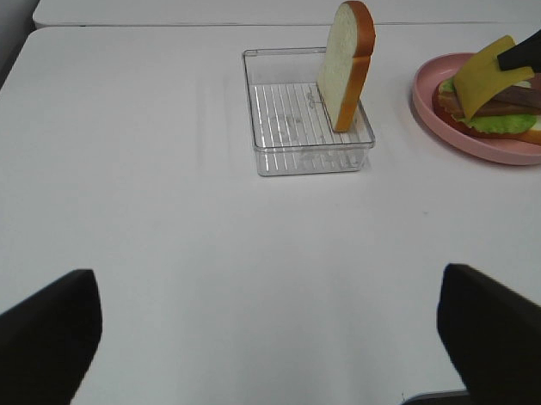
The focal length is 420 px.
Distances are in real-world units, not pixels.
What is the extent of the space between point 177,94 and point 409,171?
31.5 centimetres

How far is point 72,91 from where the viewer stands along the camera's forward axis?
1.843 feet

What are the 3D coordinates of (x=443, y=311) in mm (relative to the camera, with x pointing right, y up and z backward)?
(48, -30, -121)

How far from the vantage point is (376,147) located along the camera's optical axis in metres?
0.52

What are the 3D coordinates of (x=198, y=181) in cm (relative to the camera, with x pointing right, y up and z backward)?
(-8.0, 2.3, -47.0)

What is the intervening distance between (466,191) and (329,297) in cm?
21.0

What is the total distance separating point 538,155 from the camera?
0.48m

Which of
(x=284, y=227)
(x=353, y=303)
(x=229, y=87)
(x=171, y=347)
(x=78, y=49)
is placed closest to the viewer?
(x=171, y=347)

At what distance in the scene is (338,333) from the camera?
1.207 feet

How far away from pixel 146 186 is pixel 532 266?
0.40 metres

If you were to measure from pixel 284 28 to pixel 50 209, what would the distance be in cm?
45.4

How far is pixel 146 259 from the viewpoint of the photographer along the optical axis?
407 millimetres

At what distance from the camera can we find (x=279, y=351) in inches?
14.02

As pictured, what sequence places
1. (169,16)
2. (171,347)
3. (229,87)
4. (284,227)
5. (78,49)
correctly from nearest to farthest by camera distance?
(171,347)
(284,227)
(229,87)
(78,49)
(169,16)

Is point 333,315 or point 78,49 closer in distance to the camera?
point 333,315

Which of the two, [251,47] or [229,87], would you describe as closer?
[229,87]

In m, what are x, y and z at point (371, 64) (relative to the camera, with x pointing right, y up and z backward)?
(0.152, 0.207, -0.630)

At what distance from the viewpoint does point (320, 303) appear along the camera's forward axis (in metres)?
0.38

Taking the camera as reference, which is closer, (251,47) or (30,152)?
(30,152)

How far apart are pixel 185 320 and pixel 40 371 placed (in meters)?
0.29

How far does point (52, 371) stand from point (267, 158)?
0.38 m

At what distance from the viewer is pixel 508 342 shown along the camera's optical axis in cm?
9.3

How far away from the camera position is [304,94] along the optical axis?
0.58 m
